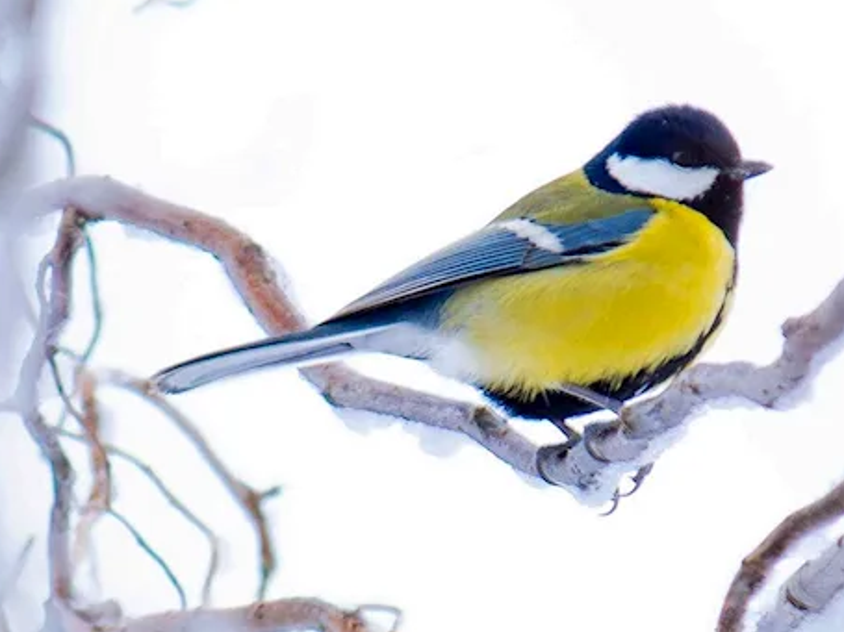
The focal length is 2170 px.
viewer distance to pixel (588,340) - 44 centimeters.
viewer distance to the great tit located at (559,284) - 45 centimeters.
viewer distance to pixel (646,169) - 49 centimeters.
